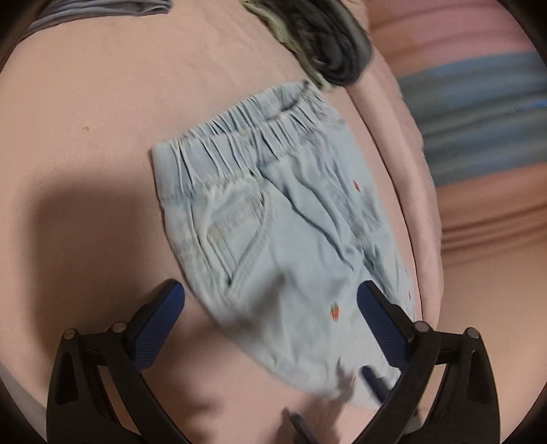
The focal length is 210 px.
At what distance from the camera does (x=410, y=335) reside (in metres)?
0.060

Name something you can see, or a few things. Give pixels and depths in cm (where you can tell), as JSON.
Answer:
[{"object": "grey-blue cloth", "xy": [102, 8]}, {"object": "pink bed", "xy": [85, 143]}, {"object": "pants", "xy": [293, 218], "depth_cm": 15.8}]

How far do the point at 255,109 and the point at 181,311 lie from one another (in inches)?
6.03

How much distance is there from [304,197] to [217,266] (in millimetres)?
91

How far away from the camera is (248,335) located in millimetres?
122

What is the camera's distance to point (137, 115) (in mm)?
95

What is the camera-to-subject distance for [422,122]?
86.0 centimetres

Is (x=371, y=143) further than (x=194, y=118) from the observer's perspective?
Yes

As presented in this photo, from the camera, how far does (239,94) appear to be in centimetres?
14.9

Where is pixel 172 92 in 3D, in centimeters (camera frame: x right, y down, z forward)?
(-6.6, -8.6, 10.7)

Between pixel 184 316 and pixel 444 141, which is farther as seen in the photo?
pixel 444 141

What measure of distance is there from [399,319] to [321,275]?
97 mm

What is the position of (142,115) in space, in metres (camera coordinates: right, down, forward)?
(-0.079, -0.065, 0.097)

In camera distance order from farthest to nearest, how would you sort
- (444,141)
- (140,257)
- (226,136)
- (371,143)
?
(444,141), (371,143), (226,136), (140,257)

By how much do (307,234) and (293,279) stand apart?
3.8 cm

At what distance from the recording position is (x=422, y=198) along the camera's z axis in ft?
1.469

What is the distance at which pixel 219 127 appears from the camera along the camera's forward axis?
0.129 metres

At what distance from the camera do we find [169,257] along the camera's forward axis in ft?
0.339
